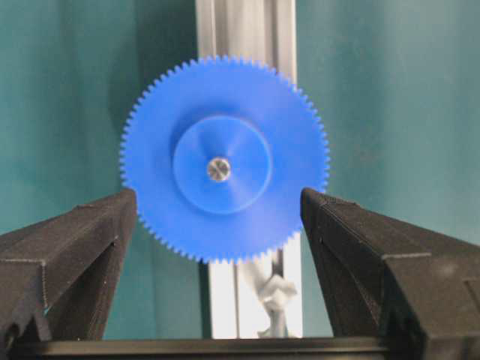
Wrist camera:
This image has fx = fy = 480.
Jaw opening for the gear seen at x=151, y=166? 12.0cm
Tell me the distance from the viewpoint to the gear seen at x=151, y=166. 27.9cm
